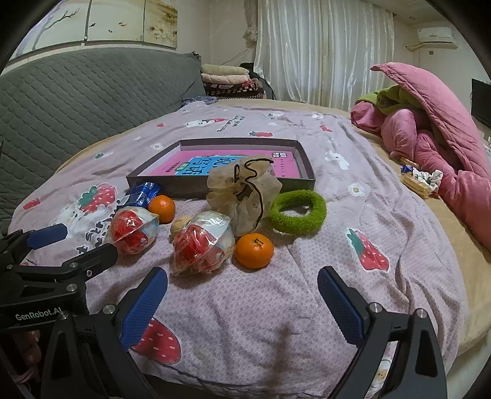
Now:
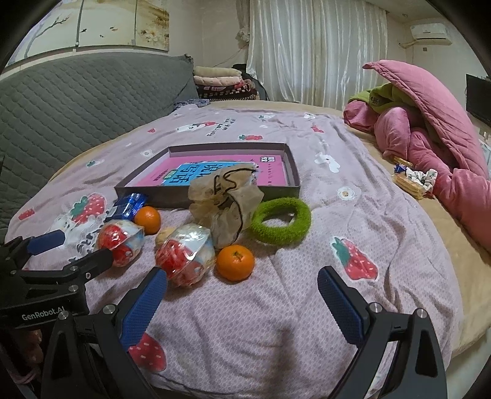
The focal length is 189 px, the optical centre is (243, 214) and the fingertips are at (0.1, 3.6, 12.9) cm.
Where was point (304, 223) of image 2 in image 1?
[320, 214]
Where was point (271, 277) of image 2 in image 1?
[290, 265]
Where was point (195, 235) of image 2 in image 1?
[216, 221]
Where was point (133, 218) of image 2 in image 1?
[147, 207]
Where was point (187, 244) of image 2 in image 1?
[209, 229]
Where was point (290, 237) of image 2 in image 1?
[307, 227]
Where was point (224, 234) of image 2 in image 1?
[243, 222]
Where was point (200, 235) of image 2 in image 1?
[221, 221]
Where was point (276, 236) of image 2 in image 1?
[295, 225]
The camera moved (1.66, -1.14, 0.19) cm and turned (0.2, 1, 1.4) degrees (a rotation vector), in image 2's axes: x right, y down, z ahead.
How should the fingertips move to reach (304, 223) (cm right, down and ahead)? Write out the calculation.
Same point in image 1: (320, 214)
Lens distortion: too large to triangulate
Depth by eye ≈ 20.1 cm
Right of the camera ≈ 6.7 cm
Down from the camera ≈ 0.9 cm
From the fingertips = (right, down, depth) - fingertips = (6.7, 0.9, 20.1) - (0.1, 3.6, 12.9) = (6.6, -2.7, 7.2) cm
Would the fingertips close on that exact spot? no
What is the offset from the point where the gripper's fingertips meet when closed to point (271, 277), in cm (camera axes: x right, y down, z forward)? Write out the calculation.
Same point in image 1: (290, 265)
Lens distortion: small
With the camera's turn undone = (290, 265) rotated by (-0.2, -1, -1.4) degrees = (288, 264)
Disparity in x = 288 - 271 = 17 px
Pixels from centre = 288 - 243 = 45 px
Depth = (focal length * move right - pixels from centre * move ahead) / disparity = (189 * 1.66 - 45 * 0.19) / 17 = (313.74 - 8.55) / 17 = 305.19 / 17 = 18.0 cm
Right of the camera ≈ 2.8 cm
Down from the camera ≈ 6.2 cm
From the fingertips = (right, down, depth) - fingertips = (2.8, 6.2, 18.0) - (0.1, 3.6, 12.9) = (2.7, 2.6, 5.1) cm
Would the fingertips close on that exact spot? no
